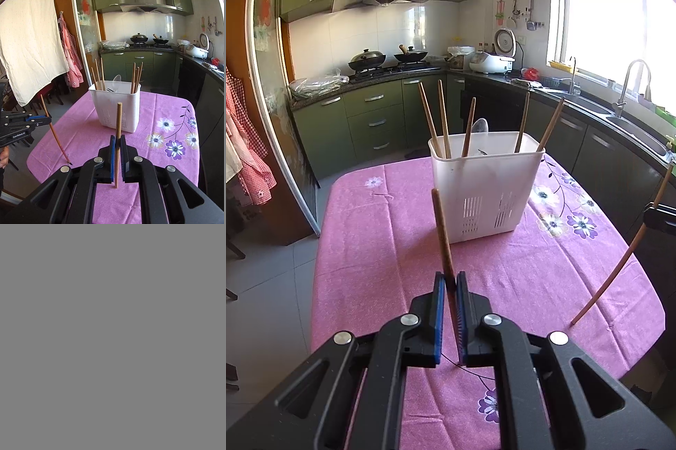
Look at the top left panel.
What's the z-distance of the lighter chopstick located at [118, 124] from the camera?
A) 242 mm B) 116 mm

B

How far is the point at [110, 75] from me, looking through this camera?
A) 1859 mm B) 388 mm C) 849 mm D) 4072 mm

A

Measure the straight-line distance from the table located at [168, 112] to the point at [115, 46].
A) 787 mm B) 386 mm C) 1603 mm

C

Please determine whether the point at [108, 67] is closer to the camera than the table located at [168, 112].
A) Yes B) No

B

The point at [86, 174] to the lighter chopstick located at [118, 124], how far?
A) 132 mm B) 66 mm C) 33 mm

B

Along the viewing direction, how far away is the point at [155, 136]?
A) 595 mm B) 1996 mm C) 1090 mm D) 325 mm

D

